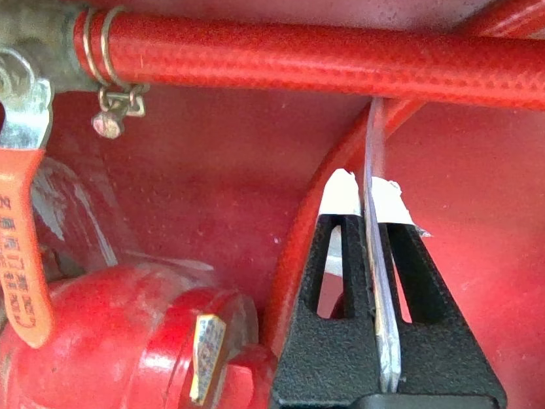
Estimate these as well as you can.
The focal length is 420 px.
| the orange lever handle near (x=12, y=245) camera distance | 14.7 centimeters |
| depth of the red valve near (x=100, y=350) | 17.7 centimeters |
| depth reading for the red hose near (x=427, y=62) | 12.8 centimeters |
